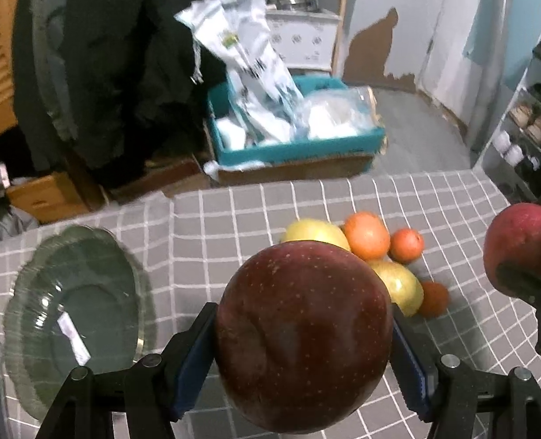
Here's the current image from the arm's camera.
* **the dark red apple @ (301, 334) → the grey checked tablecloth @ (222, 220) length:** 11.1 inches
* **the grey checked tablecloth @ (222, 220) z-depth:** 13.4 inches
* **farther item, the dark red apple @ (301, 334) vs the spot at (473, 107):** the spot at (473, 107)
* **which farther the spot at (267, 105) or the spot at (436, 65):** the spot at (436, 65)
